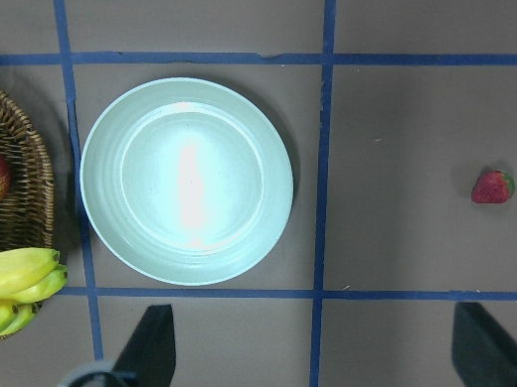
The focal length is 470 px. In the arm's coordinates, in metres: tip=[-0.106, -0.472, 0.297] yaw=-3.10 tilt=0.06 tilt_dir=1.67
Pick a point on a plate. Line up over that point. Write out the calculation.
Plate: pixel (186, 179)
Spot straight below the gripper: (297, 158)
Gap right in the picture ~ -0.107 m
Gap up in the picture ~ -0.017 m
Picture right, in the arm's axes = (cos(yaw), sin(yaw)) = (cos(-3.10), sin(-3.10)) = (-0.999, -0.042)
Picture up, in the arm's axes = (-sin(yaw), cos(yaw)) = (0.042, -0.999)
Move = gap right * picture right + gap up * picture up = -0.107 * (-0.999, -0.042) + (-0.017) * (0.042, -0.999) = (0.106, 0.021) m
Goal = tip + move = (-0.106, -0.472) + (0.106, 0.021) = (0.000, -0.451) m
Length of the move = sqrt(0.106**2 + 0.021**2) = 0.108 m
Lined up already (within 0.02 m)? 0.108 >= 0.02, so no
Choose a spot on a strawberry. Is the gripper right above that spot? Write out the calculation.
Strawberry: pixel (495, 186)
Spot straight below the gripper: (297, 158)
Gap right in the picture ~ 0.182 m
Gap up in the picture ~ -0.025 m
Picture right, in the arm's axes = (cos(yaw), sin(yaw)) = (cos(-3.10), sin(-3.10)) = (-0.999, -0.042)
Picture up, in the arm's axes = (-sin(yaw), cos(yaw)) = (0.042, -0.999)
Move = gap right * picture right + gap up * picture up = 0.182 * (-0.999, -0.042) + (-0.025) * (0.042, -0.999) = (-0.183, 0.017) m
Goal = tip + move = (-0.106, -0.472) + (-0.183, 0.017) = (-0.289, -0.455) m
Length of the move = sqrt((-0.183)**2 + 0.017**2) = 0.184 m
Lined up (within 0.02 m)? 0.184 >= 0.02, so no
